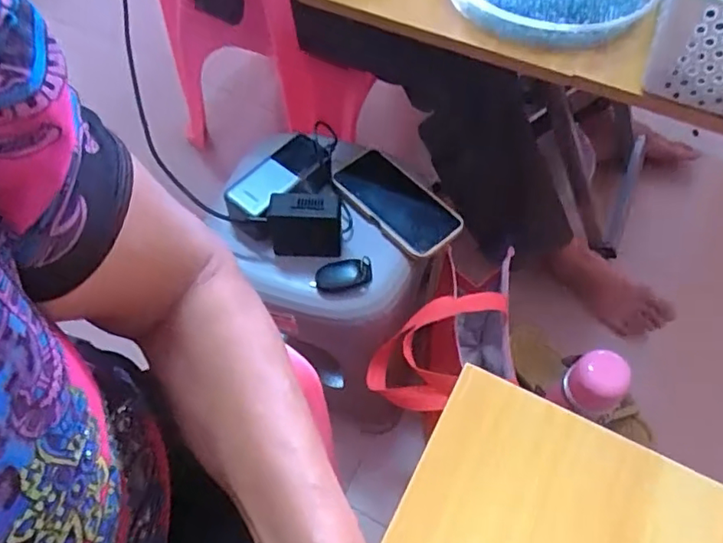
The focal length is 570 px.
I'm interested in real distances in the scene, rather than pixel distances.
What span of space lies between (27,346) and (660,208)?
1.241m

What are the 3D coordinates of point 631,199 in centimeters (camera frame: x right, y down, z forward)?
(57.9, -15.4, 117.6)

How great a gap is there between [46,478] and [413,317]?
0.432 m

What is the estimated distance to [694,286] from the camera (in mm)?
1244

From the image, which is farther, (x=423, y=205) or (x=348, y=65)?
(x=348, y=65)

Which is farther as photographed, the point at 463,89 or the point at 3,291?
the point at 463,89

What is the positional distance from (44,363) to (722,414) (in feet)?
4.941

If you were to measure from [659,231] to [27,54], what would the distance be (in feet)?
4.158

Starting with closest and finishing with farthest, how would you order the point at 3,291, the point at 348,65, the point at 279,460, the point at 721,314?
the point at 3,291, the point at 279,460, the point at 348,65, the point at 721,314

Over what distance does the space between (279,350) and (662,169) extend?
1.066 metres

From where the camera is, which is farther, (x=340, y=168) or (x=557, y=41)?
(x=340, y=168)

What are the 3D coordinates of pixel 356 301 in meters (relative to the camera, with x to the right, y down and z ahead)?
(-0.005, 0.033, 0.627)

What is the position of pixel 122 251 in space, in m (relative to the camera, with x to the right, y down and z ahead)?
(-0.109, -0.009, 0.270)

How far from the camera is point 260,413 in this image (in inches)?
11.13

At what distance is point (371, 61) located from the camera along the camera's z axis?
0.762 metres

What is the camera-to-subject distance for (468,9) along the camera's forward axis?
539 mm

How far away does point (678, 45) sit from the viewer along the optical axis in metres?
0.445

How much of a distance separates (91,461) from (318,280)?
40.1 cm

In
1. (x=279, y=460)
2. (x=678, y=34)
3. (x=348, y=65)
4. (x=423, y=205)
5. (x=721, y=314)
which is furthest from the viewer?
(x=721, y=314)

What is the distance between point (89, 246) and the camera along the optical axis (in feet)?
0.856

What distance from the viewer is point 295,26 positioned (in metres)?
0.776

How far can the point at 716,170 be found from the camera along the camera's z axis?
1.095 m

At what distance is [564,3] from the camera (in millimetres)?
525
